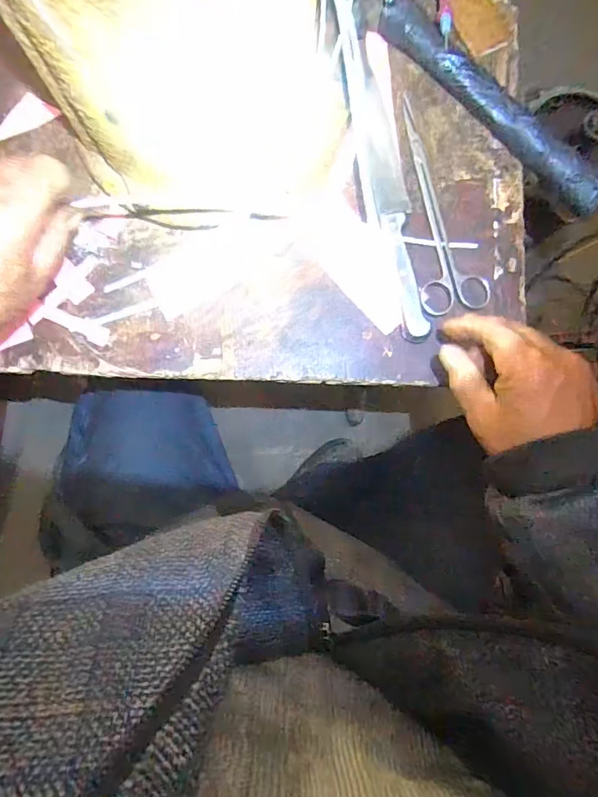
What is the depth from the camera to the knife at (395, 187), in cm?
42.4
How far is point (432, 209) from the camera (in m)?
0.42
